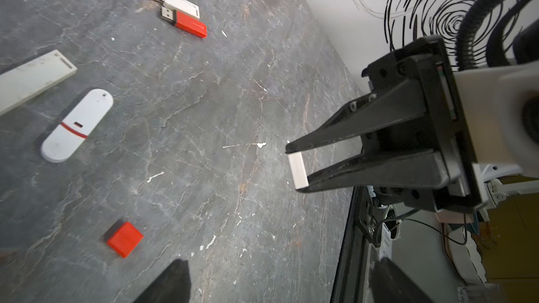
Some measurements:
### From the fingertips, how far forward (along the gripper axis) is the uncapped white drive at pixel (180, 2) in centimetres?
26.2 centimetres

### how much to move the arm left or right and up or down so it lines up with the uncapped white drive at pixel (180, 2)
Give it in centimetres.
11.6 centimetres to the left, 7.7 centimetres up

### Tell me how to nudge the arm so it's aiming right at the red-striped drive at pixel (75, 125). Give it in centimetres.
14.4 centimetres to the left, 0.8 centimetres up

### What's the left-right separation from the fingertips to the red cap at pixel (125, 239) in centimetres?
10.8 centimetres to the left

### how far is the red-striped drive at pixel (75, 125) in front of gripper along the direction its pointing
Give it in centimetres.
9.7 centimetres

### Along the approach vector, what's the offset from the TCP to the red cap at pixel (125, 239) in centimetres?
6.2 centimetres

